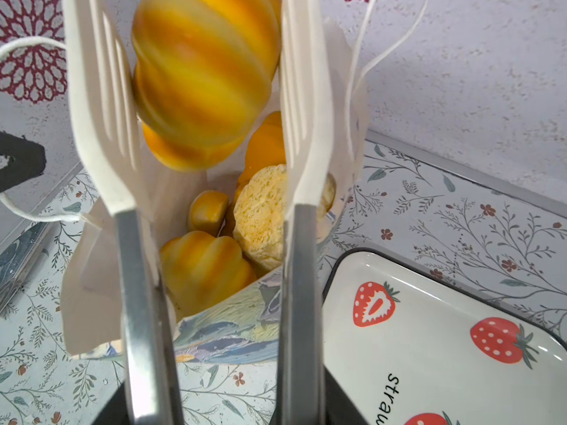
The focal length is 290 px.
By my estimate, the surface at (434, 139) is 52 centimetres from the camera.
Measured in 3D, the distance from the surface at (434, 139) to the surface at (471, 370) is 32 centimetres.
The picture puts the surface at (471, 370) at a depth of 37 centimetres.
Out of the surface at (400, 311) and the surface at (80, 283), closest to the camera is the surface at (80, 283).
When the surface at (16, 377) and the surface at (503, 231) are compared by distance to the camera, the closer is the surface at (16, 377).
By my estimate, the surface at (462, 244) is 45 centimetres from the camera.
